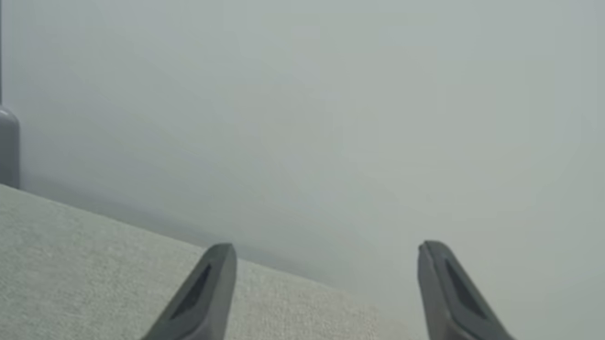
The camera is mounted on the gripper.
### Point (93, 295) or point (575, 30): which one is nearer the camera?
Options: point (575, 30) | point (93, 295)
point (93, 295)

### Point (491, 217) or point (517, 94): which one is nearer the camera?
Options: point (491, 217) | point (517, 94)
point (517, 94)

### Say the depth of point (379, 199).
Options: 229.2 cm | 450.7 cm | 59.2 cm | 116.5 cm
59.2 cm

### Need depth of point (516, 146) from the camera.
Options: 53.1 cm | 35.5 cm
53.1 cm

### What depth does the camera see point (55, 93) at?
Options: 56.6 cm | 26.3 cm
56.6 cm

